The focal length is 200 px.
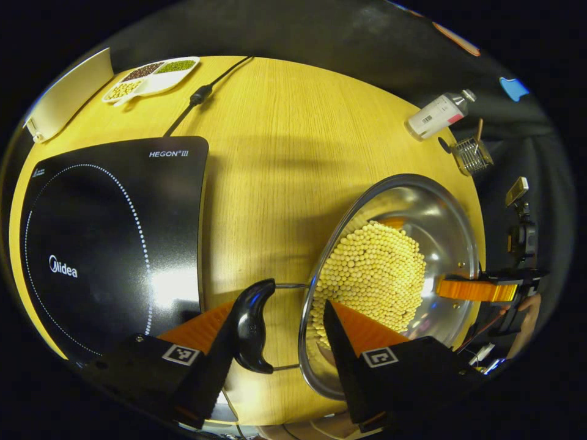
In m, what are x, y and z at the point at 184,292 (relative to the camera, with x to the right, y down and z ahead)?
(-0.074, 0.056, 0.109)

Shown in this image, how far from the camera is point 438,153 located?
1.071 feet

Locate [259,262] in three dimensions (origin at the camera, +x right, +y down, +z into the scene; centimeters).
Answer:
(-3.1, 4.4, 17.3)

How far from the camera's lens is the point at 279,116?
220mm

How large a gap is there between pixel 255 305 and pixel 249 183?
13.2 cm

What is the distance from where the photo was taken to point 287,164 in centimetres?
20.6

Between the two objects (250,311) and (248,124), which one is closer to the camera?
(250,311)

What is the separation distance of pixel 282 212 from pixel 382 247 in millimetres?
118

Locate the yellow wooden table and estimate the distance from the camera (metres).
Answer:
(273,153), 0.204 metres

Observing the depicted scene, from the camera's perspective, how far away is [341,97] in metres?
0.27

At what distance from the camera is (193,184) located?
0.420ft

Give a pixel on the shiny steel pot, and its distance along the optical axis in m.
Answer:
[414,244], 0.213 m

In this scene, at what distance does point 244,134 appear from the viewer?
0.20m

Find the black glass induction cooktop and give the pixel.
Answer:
(108, 232)

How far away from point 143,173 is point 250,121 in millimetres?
146

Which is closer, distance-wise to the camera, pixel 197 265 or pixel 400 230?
pixel 197 265

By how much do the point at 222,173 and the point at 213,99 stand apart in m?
0.14

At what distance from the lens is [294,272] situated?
0.587 feet

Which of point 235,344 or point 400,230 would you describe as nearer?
point 235,344

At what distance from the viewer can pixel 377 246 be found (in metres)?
0.20
